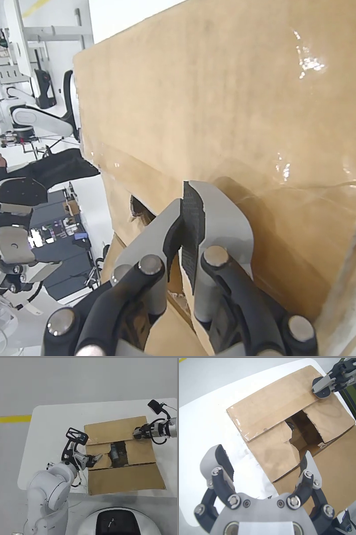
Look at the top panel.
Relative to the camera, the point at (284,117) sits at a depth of 8.6 centimetres.
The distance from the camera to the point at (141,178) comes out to 19.1 centimetres.
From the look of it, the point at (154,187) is 17.7 centimetres from the camera.
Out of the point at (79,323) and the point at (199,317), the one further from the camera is the point at (199,317).
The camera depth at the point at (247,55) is 9.4 centimetres.
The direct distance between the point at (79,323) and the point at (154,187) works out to 11.6 centimetres.
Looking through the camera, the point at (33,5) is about 367.2 centimetres away.
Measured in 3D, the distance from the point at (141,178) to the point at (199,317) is 12.0 centimetres.
